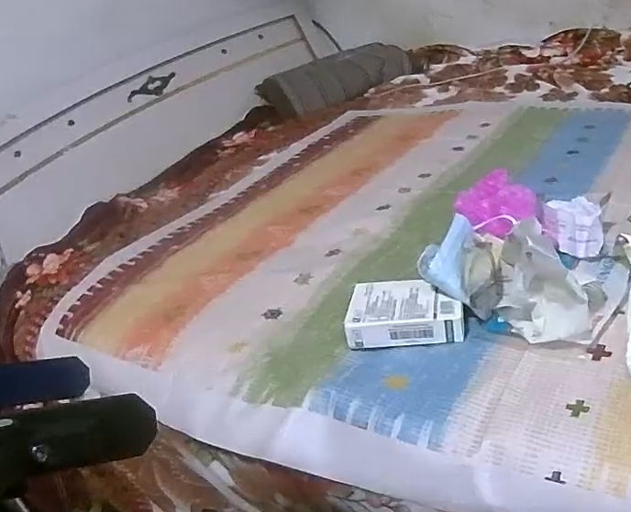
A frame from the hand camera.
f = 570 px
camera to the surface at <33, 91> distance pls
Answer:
Roughly 44.7 inches
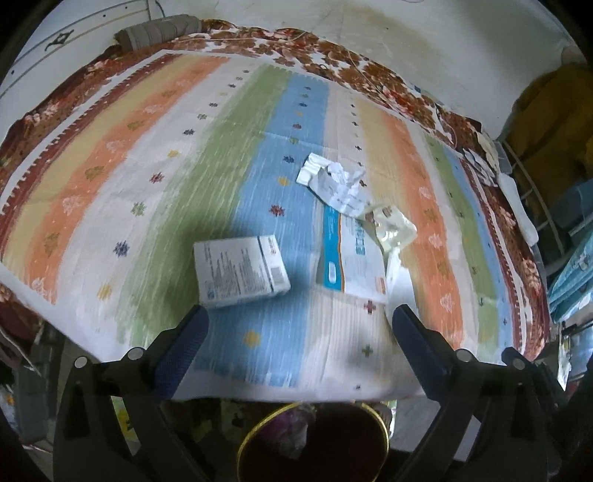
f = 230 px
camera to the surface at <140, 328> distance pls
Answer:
Roughly 7.6 inches
